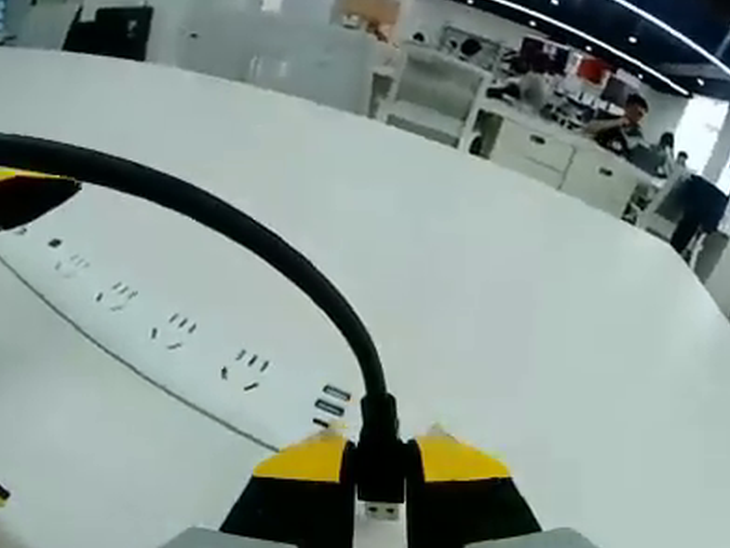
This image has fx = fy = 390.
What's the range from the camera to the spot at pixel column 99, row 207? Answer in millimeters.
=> 245
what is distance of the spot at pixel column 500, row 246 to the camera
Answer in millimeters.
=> 371
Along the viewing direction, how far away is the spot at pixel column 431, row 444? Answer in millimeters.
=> 97
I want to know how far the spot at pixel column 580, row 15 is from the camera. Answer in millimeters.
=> 3986
